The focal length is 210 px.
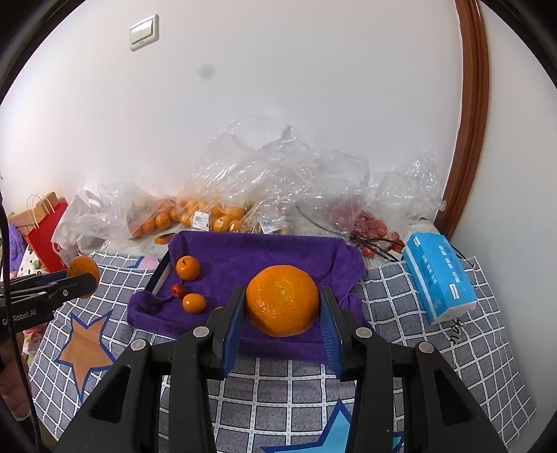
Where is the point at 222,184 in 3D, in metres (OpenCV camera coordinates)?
(-0.127, -0.113, 0.436)

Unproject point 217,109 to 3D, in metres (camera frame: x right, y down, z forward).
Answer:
(-0.144, -0.279, 0.395)

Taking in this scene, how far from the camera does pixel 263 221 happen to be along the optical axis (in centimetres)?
41.9

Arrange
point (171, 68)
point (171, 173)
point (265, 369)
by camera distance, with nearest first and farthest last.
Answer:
point (265, 369), point (171, 68), point (171, 173)

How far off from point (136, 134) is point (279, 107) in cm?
37.8

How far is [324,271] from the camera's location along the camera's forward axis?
355 millimetres

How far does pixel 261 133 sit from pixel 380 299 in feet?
1.32

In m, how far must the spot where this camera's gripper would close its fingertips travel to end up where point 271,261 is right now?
0.25

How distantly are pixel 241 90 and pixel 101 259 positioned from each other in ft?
1.67

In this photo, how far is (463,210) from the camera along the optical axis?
17.02 inches

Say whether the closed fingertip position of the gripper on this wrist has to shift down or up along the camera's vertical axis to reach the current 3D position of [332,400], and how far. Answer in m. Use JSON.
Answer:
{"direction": "down", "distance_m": 0.158}

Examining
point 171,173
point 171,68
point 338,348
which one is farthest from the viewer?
point 171,173

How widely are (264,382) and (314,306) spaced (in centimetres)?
19.2

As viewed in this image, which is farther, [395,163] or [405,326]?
[395,163]

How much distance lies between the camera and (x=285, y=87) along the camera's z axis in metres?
0.36

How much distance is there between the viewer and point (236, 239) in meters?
0.40

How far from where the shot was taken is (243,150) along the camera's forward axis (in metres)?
0.39

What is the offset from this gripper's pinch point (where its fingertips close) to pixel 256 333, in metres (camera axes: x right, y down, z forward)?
(-0.038, 0.097, 0.147)

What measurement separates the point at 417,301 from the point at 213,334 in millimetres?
323

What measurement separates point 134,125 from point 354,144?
1.809 ft

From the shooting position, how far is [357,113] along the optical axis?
0.38 m

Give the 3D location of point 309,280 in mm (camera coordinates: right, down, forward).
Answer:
(14, 23, 113)

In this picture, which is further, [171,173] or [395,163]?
[171,173]

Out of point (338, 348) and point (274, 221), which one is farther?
point (274, 221)

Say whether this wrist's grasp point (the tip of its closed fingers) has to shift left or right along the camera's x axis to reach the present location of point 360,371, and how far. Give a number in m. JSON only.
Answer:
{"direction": "right", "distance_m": 0.027}

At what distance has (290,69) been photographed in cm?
33.6

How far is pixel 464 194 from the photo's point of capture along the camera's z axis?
1.343 feet
